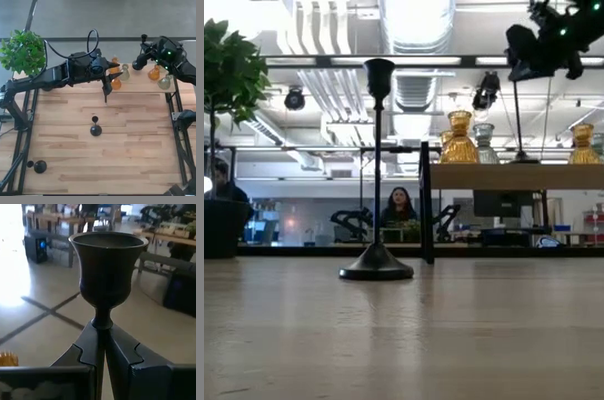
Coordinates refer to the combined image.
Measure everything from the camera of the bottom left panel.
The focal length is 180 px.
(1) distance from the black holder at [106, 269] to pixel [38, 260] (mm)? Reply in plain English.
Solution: From the black holder at [106, 269] to pixel [38, 260] it is 3591 millimetres.
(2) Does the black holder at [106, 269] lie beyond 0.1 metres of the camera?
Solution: No.
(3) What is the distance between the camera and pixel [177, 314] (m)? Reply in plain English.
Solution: Pixel [177, 314] appears at a camera distance of 2.367 metres.
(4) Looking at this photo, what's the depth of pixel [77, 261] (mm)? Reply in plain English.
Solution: Pixel [77, 261] appears at a camera distance of 3685 millimetres.
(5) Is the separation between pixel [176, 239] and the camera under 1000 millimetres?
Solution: No.
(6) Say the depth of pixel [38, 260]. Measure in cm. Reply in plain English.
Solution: Pixel [38, 260] has a depth from the camera of 338.0 centimetres.
